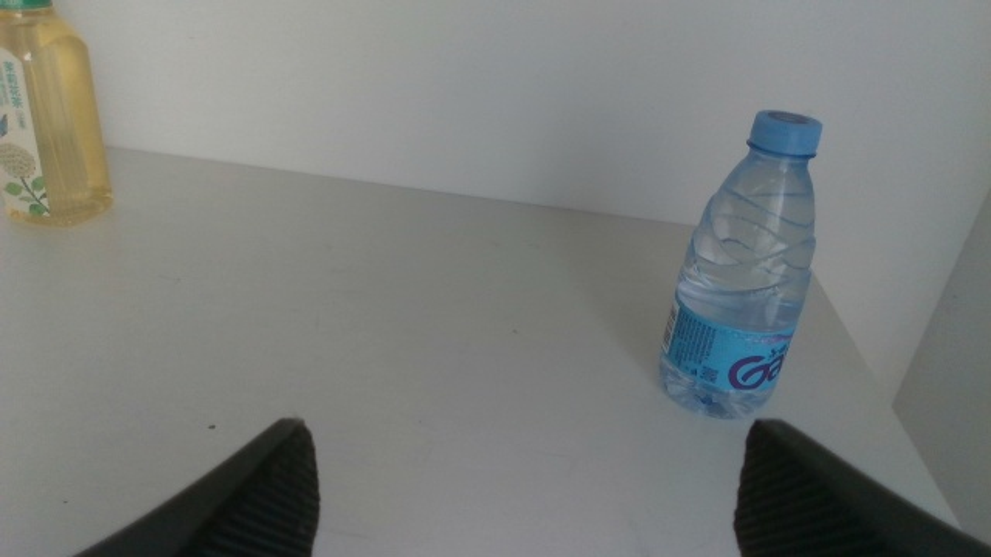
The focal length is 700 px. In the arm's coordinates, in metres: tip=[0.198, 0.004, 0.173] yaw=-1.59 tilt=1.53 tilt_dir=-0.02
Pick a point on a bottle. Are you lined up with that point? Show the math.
Bottle: pixel (745, 277)
Spot straight below the gripper: below the image
Error right in the image ≈ 0.122 m
Error up in the image ≈ 0.225 m
Image right, in the arm's axes = (cos(yaw), sin(yaw)) = (cos(-1.59), sin(-1.59)) = (-0.019, -1.000)
Image up, in the arm's axes = (-sin(yaw), cos(yaw)) = (1.000, -0.019)
Move = error right · image right + error up · image up = 0.122 · (-0.019, -1.000) + 0.225 · (1.000, -0.019) = (0.223, -0.126) m
Goal = tip + move = (0.198, 0.004) + (0.223, -0.126) = (0.421, -0.122) m
Length of the move = √(0.223² + (-0.126)²) = 0.256 m
Lined up (within 0.02 m)? 0.256 ≥ 0.02, so no
